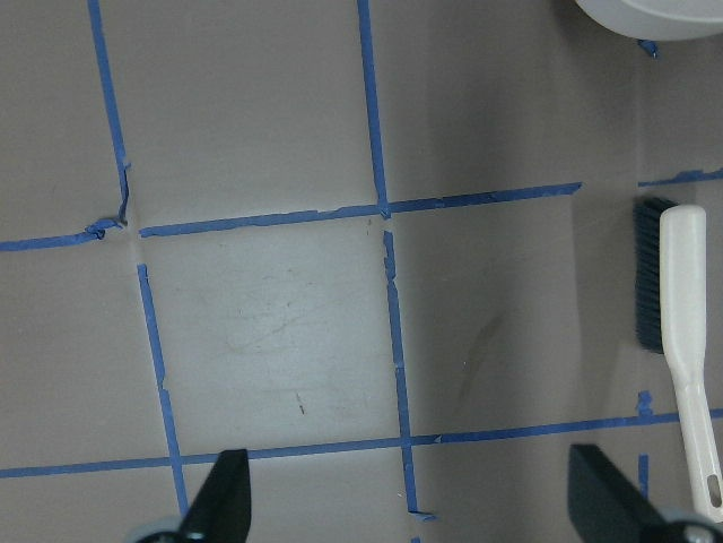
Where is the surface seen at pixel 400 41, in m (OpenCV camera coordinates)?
(0.032, -0.207, 0.467)

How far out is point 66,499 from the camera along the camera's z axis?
1.825ft

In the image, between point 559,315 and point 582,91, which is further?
point 559,315

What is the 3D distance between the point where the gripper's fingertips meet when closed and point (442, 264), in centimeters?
35.6

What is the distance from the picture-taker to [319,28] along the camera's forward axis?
0.47m

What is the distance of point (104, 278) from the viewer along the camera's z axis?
511 mm

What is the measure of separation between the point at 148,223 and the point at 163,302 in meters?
0.08

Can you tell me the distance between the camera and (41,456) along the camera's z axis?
547mm

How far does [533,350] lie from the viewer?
51.8 cm

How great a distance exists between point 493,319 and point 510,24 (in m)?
0.27

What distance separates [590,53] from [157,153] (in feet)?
1.32

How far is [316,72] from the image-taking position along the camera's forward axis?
47.3 centimetres

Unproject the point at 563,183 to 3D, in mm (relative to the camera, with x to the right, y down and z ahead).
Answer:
(185, -84, 488)

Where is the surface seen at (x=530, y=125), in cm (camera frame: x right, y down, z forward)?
(15.2, -13.6, 47.9)

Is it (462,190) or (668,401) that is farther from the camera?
(668,401)

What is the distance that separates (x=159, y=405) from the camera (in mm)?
535

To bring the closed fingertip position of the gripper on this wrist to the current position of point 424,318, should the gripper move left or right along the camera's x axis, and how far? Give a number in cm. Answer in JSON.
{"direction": "right", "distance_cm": 4.6}

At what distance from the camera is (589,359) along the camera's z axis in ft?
1.70

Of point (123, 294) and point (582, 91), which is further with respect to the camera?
point (123, 294)

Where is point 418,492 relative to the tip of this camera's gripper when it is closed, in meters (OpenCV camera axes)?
(0.044, 0.172, 0.388)

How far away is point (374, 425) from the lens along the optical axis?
1.758ft

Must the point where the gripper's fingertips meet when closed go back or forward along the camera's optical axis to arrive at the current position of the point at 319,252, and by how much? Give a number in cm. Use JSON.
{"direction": "forward", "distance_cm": 34.4}

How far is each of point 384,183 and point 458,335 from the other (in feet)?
0.54

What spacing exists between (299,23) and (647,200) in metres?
0.36

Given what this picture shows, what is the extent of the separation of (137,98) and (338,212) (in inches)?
8.28
